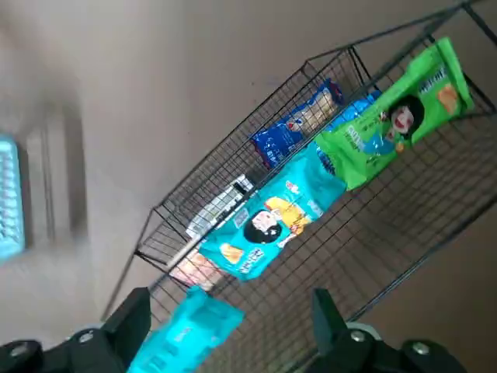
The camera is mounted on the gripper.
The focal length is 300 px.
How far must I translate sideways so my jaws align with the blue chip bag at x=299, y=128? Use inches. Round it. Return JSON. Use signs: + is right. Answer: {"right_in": 4}
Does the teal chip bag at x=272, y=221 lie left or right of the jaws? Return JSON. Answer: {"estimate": "right"}
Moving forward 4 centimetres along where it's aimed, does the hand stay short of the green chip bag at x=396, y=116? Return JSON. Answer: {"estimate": true}
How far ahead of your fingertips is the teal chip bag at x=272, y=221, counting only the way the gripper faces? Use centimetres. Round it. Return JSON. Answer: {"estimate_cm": 8}
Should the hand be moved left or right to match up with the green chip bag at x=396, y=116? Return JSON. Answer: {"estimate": "right"}
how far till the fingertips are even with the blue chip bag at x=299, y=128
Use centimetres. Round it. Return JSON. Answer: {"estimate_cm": 41}
